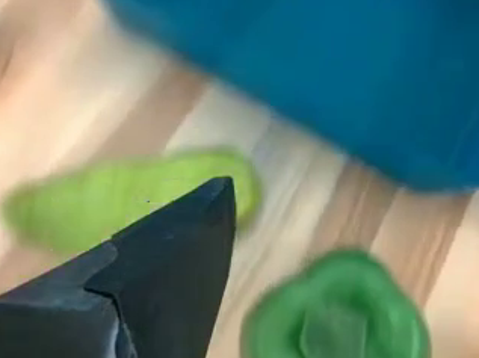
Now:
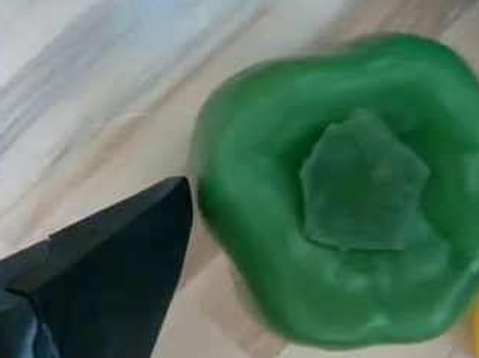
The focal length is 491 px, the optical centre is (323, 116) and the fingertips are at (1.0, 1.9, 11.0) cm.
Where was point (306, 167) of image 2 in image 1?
[302, 341]
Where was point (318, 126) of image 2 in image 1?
[301, 315]
